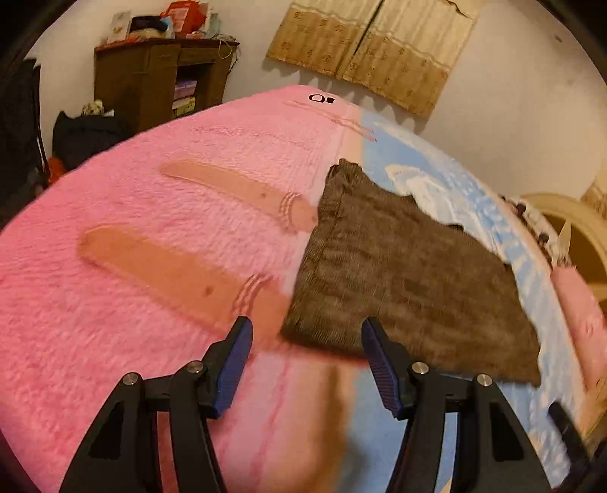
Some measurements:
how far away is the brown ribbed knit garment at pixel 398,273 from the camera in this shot 20.1 centimeters
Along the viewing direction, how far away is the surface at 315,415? 11.3 centimeters
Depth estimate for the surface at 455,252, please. 26.9 centimeters
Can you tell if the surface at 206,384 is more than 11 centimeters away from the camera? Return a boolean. False
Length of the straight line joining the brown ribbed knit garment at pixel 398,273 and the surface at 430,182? 40.4 centimeters
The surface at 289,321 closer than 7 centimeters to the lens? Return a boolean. False
